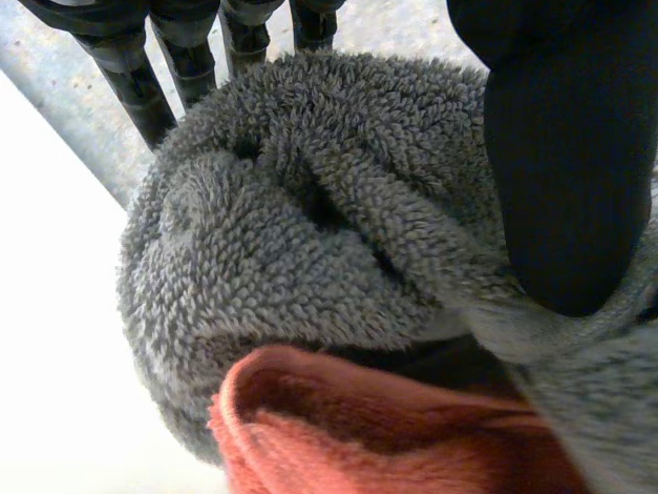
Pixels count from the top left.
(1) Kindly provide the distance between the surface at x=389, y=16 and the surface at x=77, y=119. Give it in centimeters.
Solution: 40.8 cm
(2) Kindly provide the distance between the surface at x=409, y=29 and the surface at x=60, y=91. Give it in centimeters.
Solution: 43.8 cm
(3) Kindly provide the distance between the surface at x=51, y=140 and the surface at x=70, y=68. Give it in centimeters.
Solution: 9.1 cm
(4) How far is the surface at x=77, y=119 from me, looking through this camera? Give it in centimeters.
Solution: 51.8 cm
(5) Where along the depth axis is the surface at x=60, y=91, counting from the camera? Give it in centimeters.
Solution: 51.3 cm
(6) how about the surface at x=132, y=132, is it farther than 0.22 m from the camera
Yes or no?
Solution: yes
